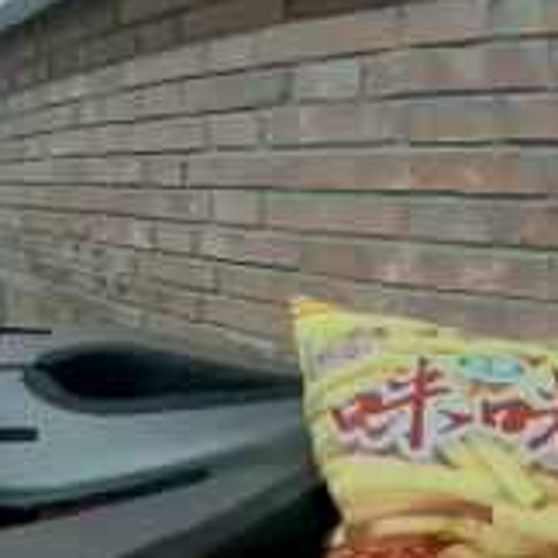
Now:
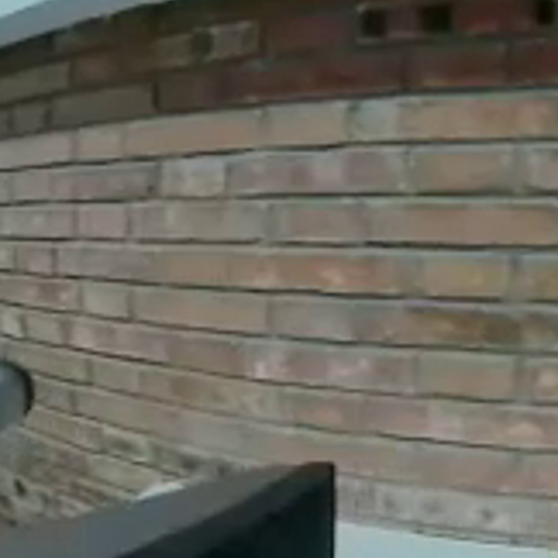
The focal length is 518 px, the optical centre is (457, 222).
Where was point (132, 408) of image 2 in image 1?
[260, 314]
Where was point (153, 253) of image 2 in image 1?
[285, 158]
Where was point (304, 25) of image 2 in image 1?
out of view
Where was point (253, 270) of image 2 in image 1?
[388, 170]
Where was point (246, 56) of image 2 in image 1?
out of view
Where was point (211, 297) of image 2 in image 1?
[345, 199]
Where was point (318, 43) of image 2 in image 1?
out of view
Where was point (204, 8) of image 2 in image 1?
out of view
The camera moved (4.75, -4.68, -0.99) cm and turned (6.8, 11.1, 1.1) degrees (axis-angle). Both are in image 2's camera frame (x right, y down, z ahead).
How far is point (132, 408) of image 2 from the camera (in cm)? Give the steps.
In image 1: (260, 314)
Lens distortion: too large to triangulate
Depth by eye ~ 69.4 cm
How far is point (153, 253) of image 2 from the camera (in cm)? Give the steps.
In image 1: (285, 158)
Lens distortion: too large to triangulate
Depth by eye ~ 66.5 cm
